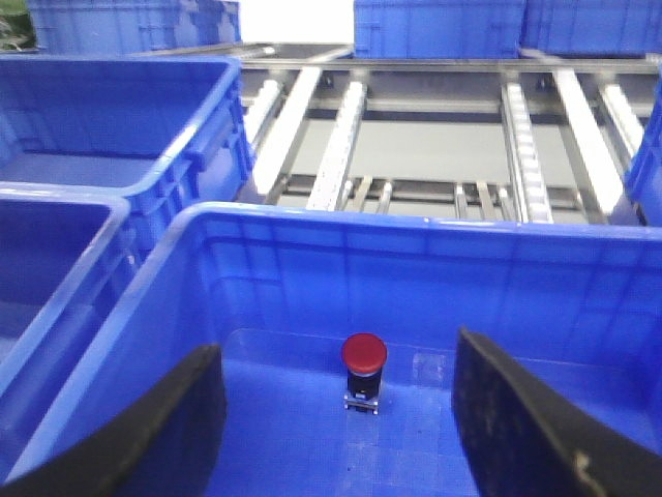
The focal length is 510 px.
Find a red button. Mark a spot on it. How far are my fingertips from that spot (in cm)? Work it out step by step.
Where the fingertips would meet: pixel (340, 376), depth ≈ 11.7 cm
Red button: pixel (364, 349), depth ≈ 42.8 cm
Forward = object depth − fingertip depth = 42.8 − 11.7 = 31.1 cm
Right of the fingertips ≈ 2.8 cm
Down from the fingertips ≈ 6.3 cm
Distance = √(forward² + right² + down²) = √(31.1² + 2.8² + 6.3²) = 31.9 cm
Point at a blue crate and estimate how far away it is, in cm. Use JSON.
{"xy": [272, 284], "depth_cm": 48.9}
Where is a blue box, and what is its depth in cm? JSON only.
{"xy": [560, 26], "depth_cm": 155.5}
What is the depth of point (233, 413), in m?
0.473
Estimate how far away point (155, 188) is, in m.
0.497
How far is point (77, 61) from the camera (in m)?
0.735
